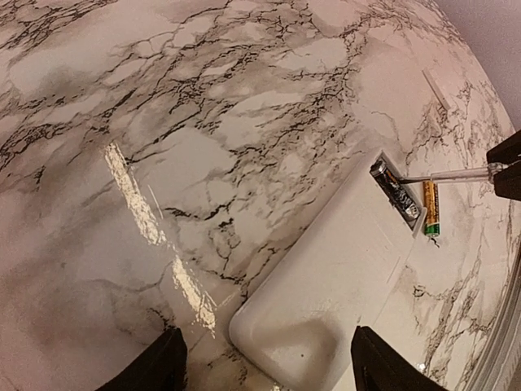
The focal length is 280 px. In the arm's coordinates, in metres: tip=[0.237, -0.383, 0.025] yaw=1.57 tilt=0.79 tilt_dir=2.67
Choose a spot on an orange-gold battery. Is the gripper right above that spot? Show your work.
Orange-gold battery: at (433, 232)
Going straight down, the gripper lands at: (267, 343)
Gap right in the picture ≈ 0.126 m
Gap up in the picture ≈ 0.047 m
Picture right, in the arm's axes = (cos(yaw), sin(yaw)) = (cos(1.57), sin(1.57)) = (0.001, 1.000)
Picture up, in the arm's axes = (-sin(yaw), cos(yaw)) = (-1.000, 0.001)
Move = gap right · picture right + gap up · picture up = 0.126 · (0.001, 1.000) + 0.047 · (-1.000, 0.001) = (-0.047, 0.126) m
Target = tip + move = (0.237, -0.383) + (-0.047, 0.126) = (0.190, -0.257) m
Length of the move = √((-0.047)² + 0.126²) = 0.134 m
Lined up (within 0.02 m)? 0.134 ≥ 0.02, so no
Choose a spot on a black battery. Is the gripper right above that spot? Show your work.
Black battery: at (402, 201)
Going straight down, the gripper lands at: (267, 343)
Gap right in the picture ≈ 0.095 m
Gap up in the picture ≈ 0.066 m
Picture right, in the arm's axes = (cos(yaw), sin(yaw)) = (cos(1.57), sin(1.57)) = (0.001, 1.000)
Picture up, in the arm's axes = (-sin(yaw), cos(yaw)) = (-1.000, 0.001)
Move = gap right · picture right + gap up · picture up = 0.095 · (0.001, 1.000) + 0.066 · (-1.000, 0.001) = (-0.066, 0.095) m
Target = tip + move = (0.237, -0.383) + (-0.066, 0.095) = (0.171, -0.288) m
Length of the move = √((-0.066)² + 0.095²) = 0.116 m
Lined up (within 0.02 m)? 0.116 ≥ 0.02, so no
